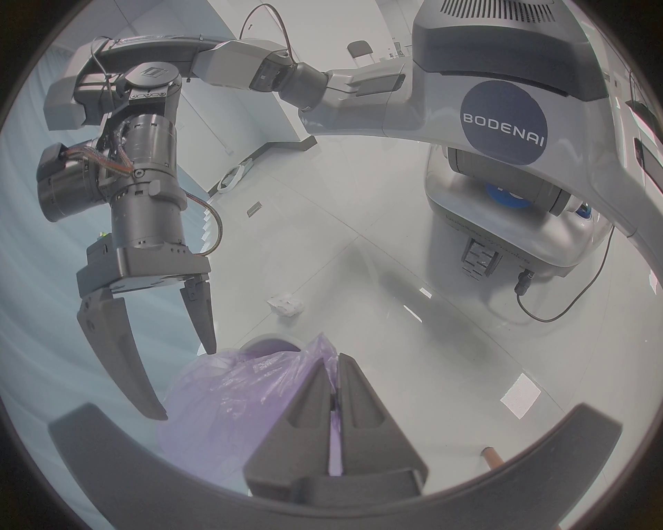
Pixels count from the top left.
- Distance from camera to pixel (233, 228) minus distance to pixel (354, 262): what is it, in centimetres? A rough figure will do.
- About 53 cm.
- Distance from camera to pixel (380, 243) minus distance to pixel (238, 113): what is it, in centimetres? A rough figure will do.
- About -102 cm.
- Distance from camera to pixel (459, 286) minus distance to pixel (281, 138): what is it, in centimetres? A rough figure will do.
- About -115 cm.
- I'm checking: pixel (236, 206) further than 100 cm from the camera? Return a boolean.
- True
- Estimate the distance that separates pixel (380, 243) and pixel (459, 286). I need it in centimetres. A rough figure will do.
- About 28 cm.
